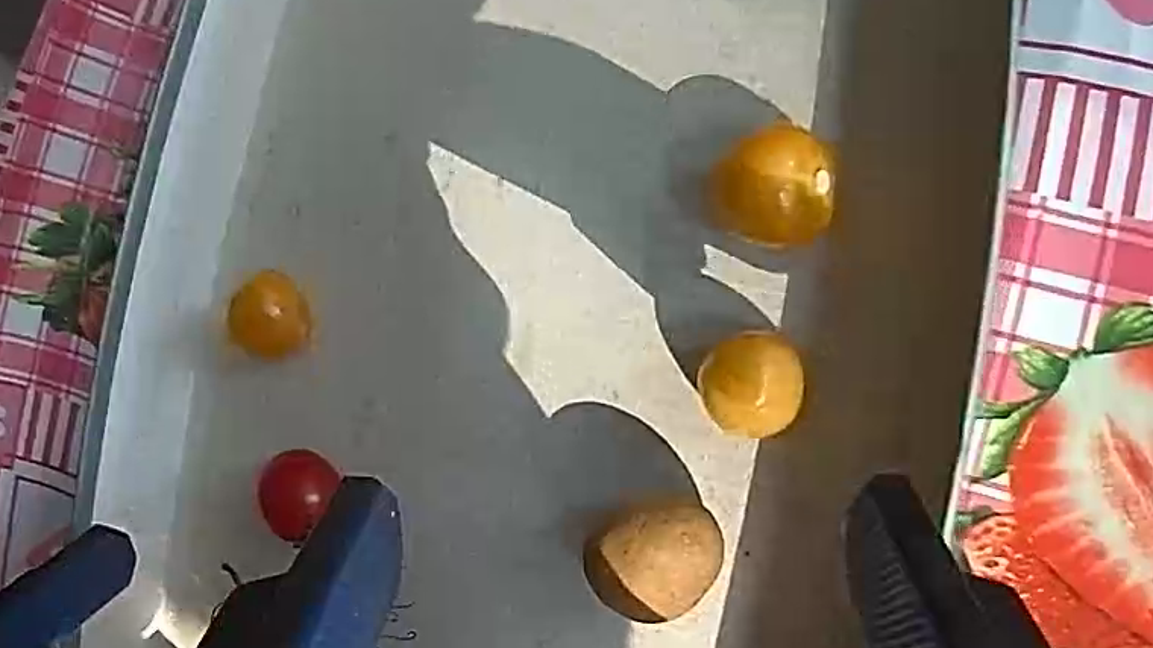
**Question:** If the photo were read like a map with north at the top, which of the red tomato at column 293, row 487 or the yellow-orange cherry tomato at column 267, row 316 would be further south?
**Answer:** The red tomato

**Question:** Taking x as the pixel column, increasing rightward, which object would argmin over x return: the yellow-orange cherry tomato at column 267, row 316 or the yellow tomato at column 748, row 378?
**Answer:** The yellow-orange cherry tomato

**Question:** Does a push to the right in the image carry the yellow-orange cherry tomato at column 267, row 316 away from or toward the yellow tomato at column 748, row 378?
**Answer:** Toward

